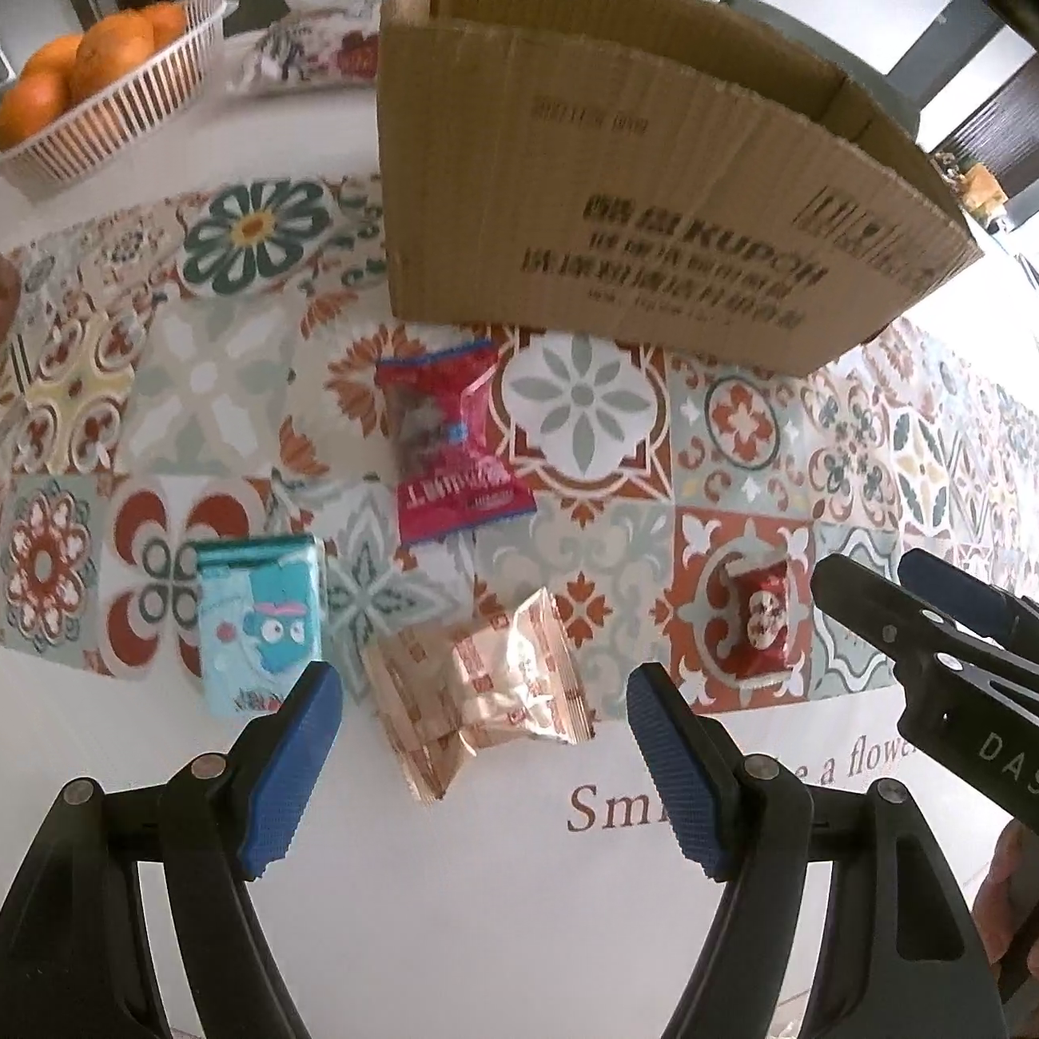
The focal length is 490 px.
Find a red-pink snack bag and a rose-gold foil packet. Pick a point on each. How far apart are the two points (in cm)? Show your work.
Red-pink snack bag: at (451, 446), depth ≈ 18.6 cm
Rose-gold foil packet: at (483, 696), depth ≈ 17.0 cm
Difference across the image ≈ 9.3 cm
Depth difference = 18.6 − 17.0 = 1.6 cm
Distance = √(difference across the image² + depth difference²) = √(9.3² + 1.6²) = 9.4 cm
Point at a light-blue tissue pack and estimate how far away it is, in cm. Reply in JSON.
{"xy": [258, 623], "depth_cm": 17.0}
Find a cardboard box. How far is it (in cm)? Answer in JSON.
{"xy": [619, 201], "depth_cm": 12.9}
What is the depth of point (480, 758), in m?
0.201
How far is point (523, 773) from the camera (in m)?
0.202
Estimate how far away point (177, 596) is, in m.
0.194
